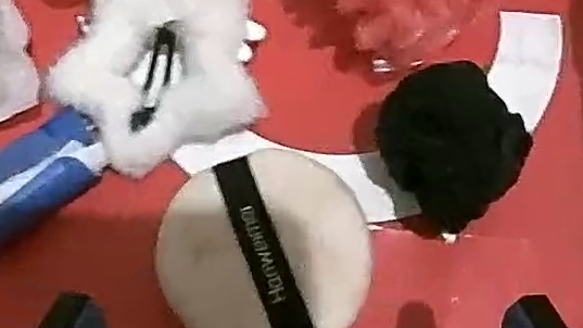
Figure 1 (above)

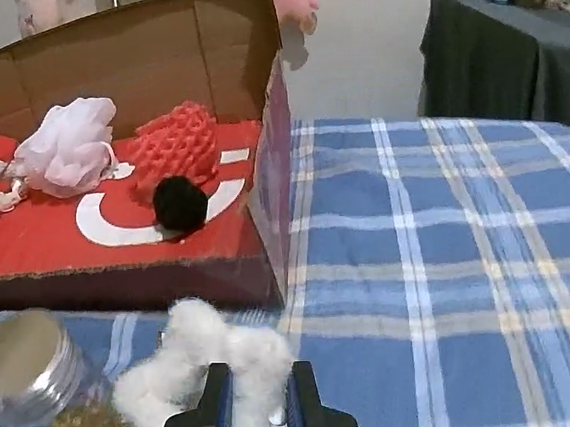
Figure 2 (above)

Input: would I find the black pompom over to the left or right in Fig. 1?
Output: right
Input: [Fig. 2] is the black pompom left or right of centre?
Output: left
